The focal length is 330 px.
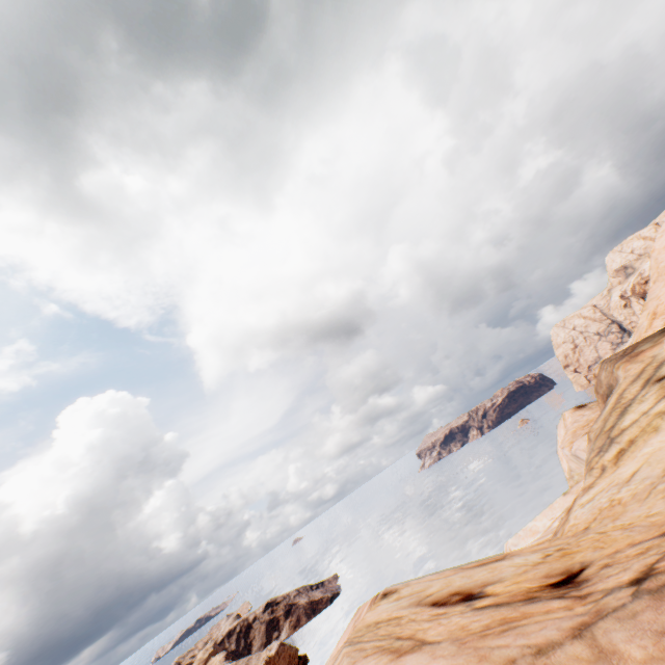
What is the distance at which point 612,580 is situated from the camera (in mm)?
4031

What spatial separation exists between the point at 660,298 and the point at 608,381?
32.7ft

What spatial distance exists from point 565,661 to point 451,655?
3.64 ft

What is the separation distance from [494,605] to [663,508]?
12.1 feet

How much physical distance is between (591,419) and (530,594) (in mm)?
27314

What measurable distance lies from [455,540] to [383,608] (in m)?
89.8

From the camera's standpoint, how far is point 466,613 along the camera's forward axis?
4.64 m

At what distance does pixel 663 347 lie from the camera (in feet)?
39.3

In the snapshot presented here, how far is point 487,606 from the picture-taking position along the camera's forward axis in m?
4.67

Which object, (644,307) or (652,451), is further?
(644,307)

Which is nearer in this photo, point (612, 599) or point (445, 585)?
point (612, 599)

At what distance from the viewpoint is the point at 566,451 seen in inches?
985

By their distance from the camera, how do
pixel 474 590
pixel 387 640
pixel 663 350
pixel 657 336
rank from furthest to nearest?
1. pixel 657 336
2. pixel 663 350
3. pixel 474 590
4. pixel 387 640

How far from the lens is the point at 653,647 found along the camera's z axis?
2.82 m

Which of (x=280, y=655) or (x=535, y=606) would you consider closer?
(x=535, y=606)

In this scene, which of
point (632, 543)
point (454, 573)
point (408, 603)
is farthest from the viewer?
point (454, 573)

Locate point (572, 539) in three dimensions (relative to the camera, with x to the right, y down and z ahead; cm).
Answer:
(495, 429, 688)

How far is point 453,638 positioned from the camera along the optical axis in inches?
155

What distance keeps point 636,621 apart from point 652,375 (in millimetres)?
11669

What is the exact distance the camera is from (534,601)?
4344mm

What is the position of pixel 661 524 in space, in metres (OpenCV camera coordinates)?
(4.98, 2.90, 5.03)

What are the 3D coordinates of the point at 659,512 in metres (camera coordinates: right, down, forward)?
(5.52, 3.04, 5.61)

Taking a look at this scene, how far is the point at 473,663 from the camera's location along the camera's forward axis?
3.31 metres
